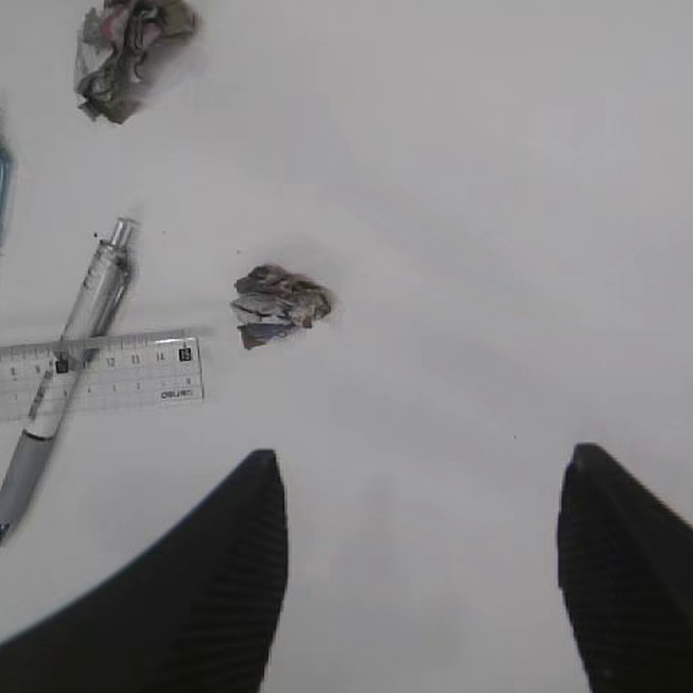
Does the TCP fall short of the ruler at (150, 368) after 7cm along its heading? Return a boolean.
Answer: true
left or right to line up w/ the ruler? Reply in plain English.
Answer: Easy: left.
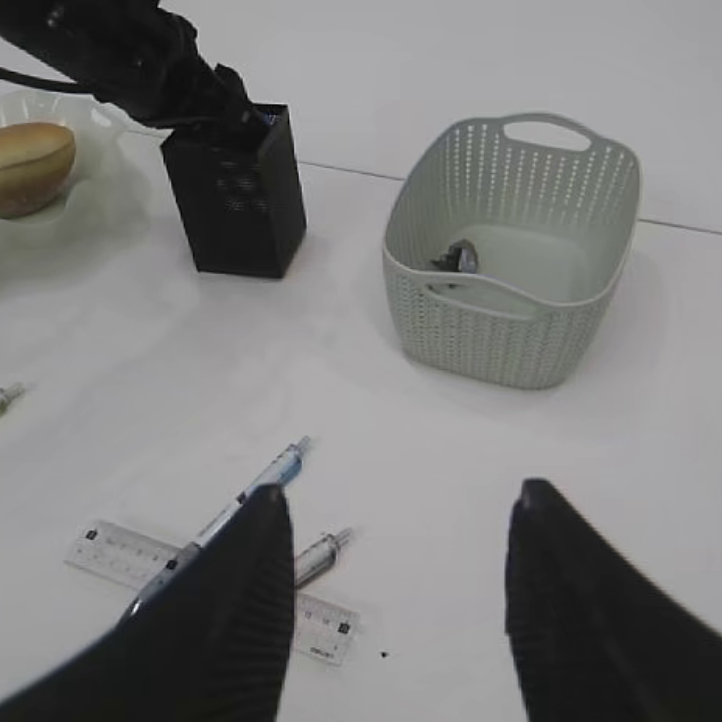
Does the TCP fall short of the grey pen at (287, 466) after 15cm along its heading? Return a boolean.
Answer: true
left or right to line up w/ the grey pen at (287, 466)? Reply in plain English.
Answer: Easy: left.
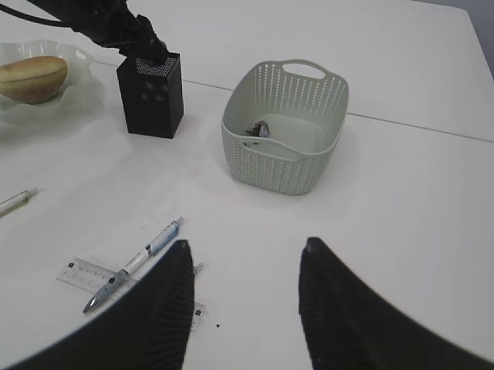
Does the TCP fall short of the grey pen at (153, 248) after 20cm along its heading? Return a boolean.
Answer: true
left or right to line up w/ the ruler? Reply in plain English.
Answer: Easy: left.
